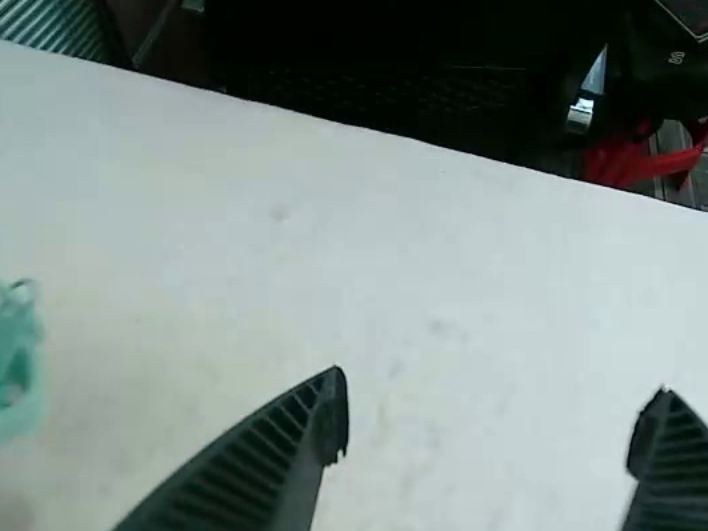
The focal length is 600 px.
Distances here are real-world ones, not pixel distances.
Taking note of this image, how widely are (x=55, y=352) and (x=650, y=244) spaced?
1.369 ft

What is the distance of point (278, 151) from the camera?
469 millimetres

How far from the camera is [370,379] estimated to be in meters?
0.365

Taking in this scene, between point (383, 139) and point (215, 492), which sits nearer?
point (215, 492)

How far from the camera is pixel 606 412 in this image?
14.57 inches

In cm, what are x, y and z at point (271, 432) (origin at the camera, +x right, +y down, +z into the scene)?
(-1.5, 3.1, 11.0)

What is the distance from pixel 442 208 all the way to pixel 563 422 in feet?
0.580

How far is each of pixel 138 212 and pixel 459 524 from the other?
11.37 inches

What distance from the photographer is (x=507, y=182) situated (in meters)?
0.474

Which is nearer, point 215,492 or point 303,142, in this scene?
point 215,492

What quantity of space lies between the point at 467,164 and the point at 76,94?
1.012ft

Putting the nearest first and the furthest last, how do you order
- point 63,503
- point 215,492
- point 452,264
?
point 215,492 < point 63,503 < point 452,264

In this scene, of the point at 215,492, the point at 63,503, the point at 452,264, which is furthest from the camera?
the point at 452,264

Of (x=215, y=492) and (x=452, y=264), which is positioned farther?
(x=452, y=264)

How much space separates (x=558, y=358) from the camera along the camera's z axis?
38.9 cm

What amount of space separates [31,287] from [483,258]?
29.5 centimetres

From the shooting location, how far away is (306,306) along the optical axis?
0.390 metres

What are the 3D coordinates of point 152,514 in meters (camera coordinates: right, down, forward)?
(-0.029, 0.036, 0.087)

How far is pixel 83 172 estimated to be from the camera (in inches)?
17.28

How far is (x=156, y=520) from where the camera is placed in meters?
0.086

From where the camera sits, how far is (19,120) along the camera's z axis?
46.2 cm

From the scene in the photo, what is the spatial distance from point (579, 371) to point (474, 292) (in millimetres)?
86

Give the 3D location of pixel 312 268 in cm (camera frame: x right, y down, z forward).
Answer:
(-2.8, 0.2, 40.8)
